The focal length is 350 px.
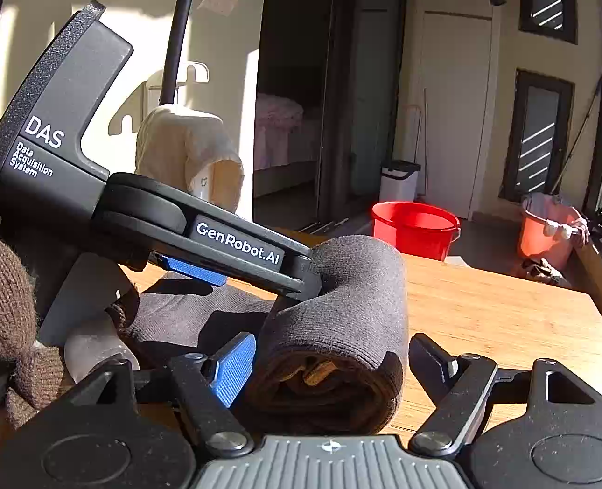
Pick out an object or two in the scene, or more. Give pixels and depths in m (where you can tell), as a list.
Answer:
- dark grey garment [341, 326]
- wooden table [490, 313]: 0.310 m
- white bin [399, 181]: 1.982 m

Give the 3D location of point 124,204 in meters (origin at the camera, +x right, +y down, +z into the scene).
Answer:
(-0.057, -0.013, 0.102)

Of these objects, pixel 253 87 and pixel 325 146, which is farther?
pixel 325 146

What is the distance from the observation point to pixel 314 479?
46 mm

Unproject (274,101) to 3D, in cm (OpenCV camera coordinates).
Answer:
(-17.6, -87.6, 201.6)

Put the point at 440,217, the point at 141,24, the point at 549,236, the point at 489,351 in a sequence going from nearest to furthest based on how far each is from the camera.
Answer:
the point at 489,351, the point at 141,24, the point at 440,217, the point at 549,236

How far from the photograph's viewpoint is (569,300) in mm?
329

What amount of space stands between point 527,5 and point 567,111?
2.732ft

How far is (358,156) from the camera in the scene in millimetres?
2170

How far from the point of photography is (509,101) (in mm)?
1971

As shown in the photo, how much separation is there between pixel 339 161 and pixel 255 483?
1894 millimetres

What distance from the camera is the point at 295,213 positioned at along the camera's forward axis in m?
2.080

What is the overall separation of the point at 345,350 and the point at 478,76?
255.1 cm

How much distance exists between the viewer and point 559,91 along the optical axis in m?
1.736

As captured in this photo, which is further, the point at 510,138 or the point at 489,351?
the point at 510,138

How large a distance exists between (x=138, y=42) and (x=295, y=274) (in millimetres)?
759

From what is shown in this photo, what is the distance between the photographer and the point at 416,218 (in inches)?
55.92

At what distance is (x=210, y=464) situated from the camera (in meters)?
0.049
